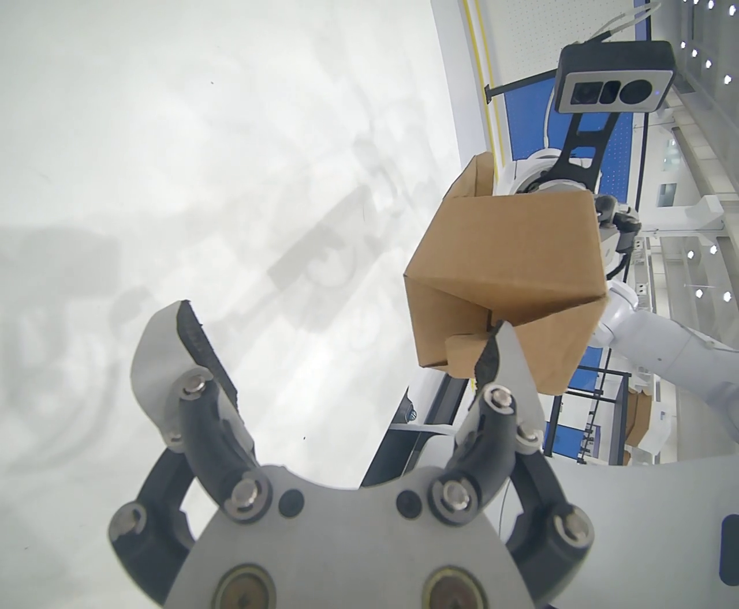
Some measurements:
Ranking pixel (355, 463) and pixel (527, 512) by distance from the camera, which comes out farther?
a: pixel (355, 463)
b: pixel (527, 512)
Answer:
a: pixel (355, 463)
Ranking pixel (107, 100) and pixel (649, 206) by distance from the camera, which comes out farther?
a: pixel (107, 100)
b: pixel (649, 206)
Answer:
b: pixel (649, 206)
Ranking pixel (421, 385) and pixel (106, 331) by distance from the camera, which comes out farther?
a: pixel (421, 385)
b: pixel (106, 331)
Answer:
a: pixel (421, 385)
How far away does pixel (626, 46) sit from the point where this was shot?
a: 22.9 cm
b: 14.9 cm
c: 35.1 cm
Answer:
b: 14.9 cm
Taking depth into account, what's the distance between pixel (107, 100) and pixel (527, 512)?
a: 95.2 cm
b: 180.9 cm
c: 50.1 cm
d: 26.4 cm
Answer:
d: 26.4 cm
